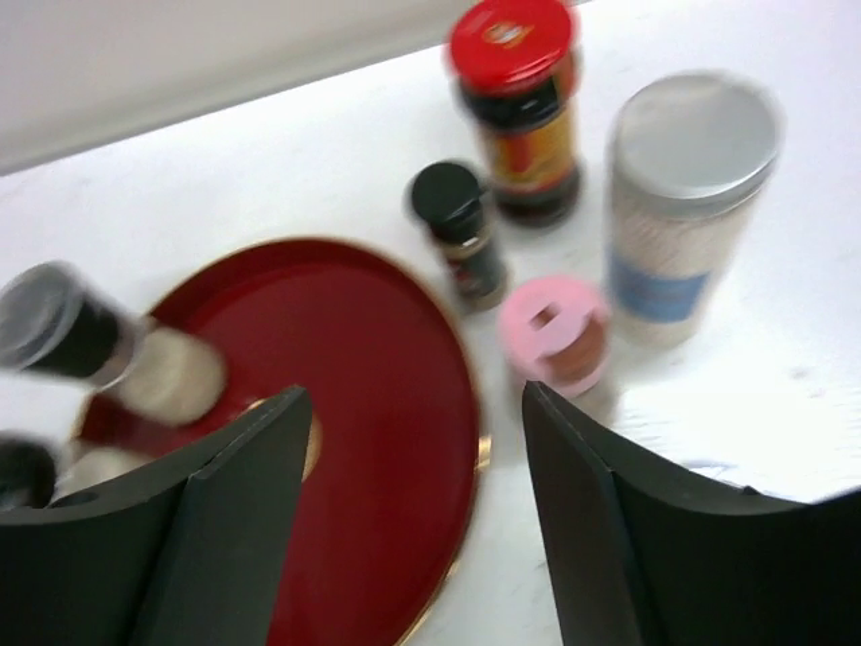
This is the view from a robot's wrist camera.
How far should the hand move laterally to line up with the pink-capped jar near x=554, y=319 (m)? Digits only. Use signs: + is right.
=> +0.057
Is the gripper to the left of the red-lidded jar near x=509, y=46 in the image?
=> yes
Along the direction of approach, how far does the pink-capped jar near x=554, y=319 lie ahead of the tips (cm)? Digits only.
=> 6.6
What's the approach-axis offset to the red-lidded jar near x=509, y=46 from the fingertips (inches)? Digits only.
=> 7.5
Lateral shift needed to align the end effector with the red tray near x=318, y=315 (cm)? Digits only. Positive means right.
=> -7.7
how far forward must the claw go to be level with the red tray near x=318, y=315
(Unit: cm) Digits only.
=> 17.4
